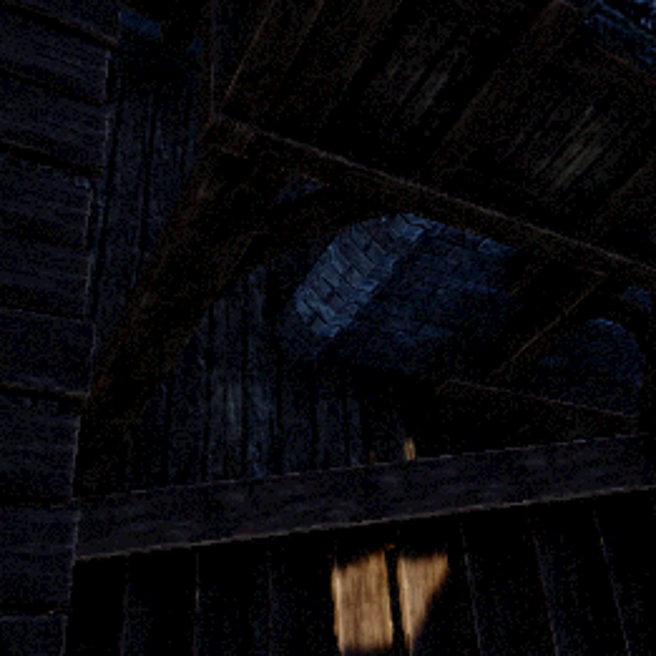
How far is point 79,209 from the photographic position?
8.64ft

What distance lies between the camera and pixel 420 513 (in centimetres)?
471

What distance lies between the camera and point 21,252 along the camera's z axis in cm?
246

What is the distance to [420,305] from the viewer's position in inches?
297

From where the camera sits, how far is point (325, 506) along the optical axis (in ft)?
15.7

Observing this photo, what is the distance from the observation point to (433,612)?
4633 millimetres

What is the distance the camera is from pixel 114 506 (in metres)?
4.94

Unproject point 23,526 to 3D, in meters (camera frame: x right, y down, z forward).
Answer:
(-0.68, 0.47, 2.06)

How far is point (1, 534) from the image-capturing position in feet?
6.66

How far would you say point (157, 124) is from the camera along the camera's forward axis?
9.01 meters

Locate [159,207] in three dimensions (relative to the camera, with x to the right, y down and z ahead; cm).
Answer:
(-153, -116, 841)
